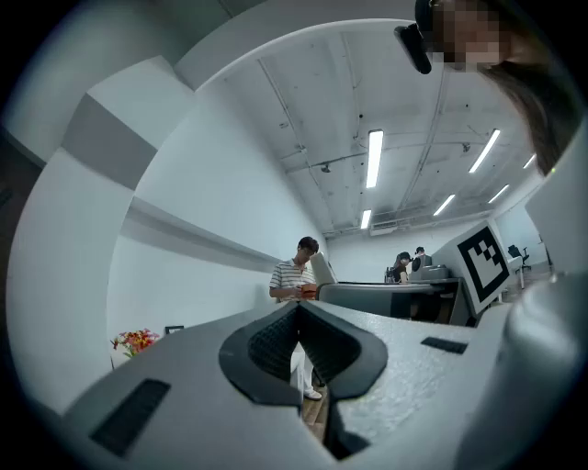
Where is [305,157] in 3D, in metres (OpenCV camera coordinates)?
(0.166, -1.211, 2.038)

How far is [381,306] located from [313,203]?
11.734 ft

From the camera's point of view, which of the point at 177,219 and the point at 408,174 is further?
the point at 408,174

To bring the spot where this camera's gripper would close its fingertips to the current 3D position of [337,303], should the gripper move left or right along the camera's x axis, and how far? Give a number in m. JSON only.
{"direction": "right", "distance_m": 0.026}

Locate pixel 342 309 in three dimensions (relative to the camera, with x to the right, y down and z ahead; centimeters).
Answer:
(3.2, 5.2, 8.5)

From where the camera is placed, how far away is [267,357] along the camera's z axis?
6.6cm

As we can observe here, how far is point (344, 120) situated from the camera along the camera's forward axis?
5.502 ft

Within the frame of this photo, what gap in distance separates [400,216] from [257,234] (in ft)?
17.974

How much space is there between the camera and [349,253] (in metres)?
5.253

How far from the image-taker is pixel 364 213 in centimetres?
349.4

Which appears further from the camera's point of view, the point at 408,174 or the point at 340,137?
the point at 408,174

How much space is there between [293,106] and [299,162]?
3.096 ft

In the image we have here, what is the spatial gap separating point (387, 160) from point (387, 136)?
71.3cm

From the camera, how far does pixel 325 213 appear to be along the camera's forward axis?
13.295 feet

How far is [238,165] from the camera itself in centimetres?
116.0

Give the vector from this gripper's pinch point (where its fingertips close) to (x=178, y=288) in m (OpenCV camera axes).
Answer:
(-0.699, 0.276, 0.541)

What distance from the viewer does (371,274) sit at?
15.503ft

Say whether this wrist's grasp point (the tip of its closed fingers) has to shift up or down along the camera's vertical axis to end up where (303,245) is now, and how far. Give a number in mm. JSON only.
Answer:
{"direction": "down", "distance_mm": 69}

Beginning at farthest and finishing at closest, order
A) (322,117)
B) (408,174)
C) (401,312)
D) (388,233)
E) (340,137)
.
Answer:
(388,233)
(408,174)
(340,137)
(322,117)
(401,312)

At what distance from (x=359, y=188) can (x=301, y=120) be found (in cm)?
231.9

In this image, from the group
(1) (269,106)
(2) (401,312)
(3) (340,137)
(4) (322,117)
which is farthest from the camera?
(3) (340,137)

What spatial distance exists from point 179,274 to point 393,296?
995 millimetres

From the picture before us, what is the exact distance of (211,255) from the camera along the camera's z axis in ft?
3.084

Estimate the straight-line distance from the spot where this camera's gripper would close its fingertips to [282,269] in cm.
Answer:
132.4

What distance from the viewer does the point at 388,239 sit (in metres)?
4.986

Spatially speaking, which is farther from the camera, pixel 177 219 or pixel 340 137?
pixel 340 137

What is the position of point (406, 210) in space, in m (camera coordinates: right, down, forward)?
(4.264, -0.875, 4.446)
